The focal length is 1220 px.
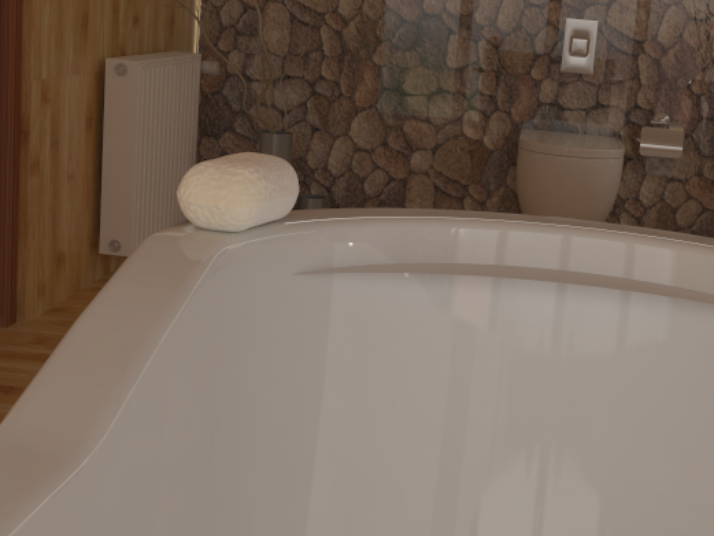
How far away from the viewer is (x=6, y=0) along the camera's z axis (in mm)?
3131

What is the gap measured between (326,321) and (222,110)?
3.39 meters

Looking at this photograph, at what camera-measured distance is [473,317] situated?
4.87ft

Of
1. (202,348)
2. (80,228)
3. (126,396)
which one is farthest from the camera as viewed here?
(80,228)

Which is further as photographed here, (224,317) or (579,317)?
(579,317)

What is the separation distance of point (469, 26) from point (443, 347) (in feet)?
10.5

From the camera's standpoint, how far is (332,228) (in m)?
1.40

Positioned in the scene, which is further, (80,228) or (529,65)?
(529,65)

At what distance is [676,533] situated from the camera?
56.2 inches

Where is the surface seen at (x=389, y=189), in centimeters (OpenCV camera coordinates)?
(13, -30, 466)

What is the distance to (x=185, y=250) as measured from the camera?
1.23 m

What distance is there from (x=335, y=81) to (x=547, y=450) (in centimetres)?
327

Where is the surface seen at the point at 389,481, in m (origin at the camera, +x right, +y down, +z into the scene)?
(0.04, 0.26, 1.47)

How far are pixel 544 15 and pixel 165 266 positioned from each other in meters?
3.49

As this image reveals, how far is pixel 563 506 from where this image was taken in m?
1.48

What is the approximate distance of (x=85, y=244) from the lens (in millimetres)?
3766

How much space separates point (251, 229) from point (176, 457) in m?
0.29

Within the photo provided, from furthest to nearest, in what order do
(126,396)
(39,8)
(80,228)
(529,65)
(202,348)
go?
(529,65), (80,228), (39,8), (202,348), (126,396)

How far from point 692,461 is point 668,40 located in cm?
324

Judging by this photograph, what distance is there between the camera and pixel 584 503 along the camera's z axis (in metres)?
1.48

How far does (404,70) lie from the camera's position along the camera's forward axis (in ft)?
15.0

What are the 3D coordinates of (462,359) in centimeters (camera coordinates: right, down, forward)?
(13, 11, 149)

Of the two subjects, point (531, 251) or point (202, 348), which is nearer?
point (202, 348)
